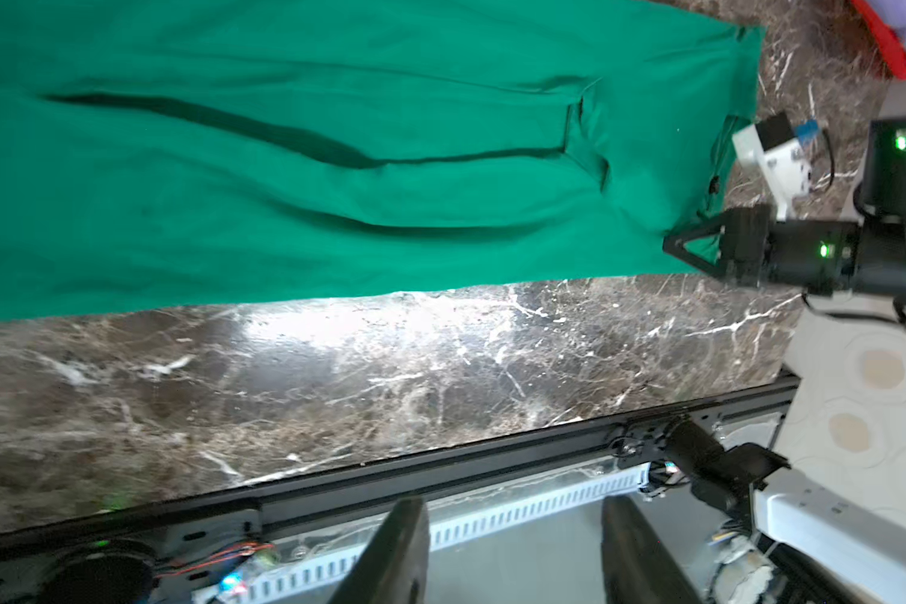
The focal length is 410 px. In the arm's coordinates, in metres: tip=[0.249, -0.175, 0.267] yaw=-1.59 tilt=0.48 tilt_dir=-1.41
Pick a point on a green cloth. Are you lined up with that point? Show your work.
Green cloth: at (242, 113)
Going straight down, the gripper lands at: (358, 239)
Gap right in the image ≈ -0.058 m
Gap up in the image ≈ 0.082 m
Image right, in the arm's axes = (cos(yaw), sin(yaw)) = (cos(-1.59), sin(-1.59)) = (-0.019, -1.000)
Image up, in the arm's axes = (-sin(yaw), cos(yaw)) = (1.000, -0.019)
Move = gap right * image right + gap up * image up = -0.058 * (-0.019, -1.000) + 0.082 * (1.000, -0.019) = (0.083, 0.056) m
New position = tip + move = (0.249, -0.175) + (0.083, 0.056) = (0.332, -0.119) m
Distance to move = sqrt(0.083^2 + 0.056^2) = 0.100 m
Lined up (within 0.02 m)? 0.100 >= 0.02, so no
